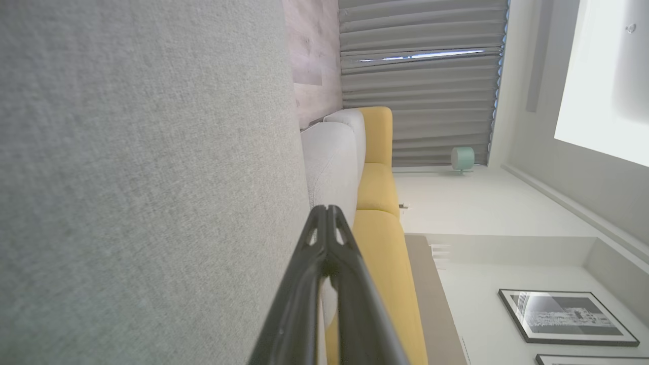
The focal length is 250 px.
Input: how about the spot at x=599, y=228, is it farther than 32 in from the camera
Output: yes
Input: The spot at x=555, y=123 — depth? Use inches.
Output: 99.2 in
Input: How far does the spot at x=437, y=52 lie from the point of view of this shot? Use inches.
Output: 122.7 in
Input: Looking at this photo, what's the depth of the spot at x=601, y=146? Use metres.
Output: 1.964 m
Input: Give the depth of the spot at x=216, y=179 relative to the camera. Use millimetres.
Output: 179 mm
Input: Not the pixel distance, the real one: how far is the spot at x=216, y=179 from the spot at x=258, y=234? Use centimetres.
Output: 7.8 cm
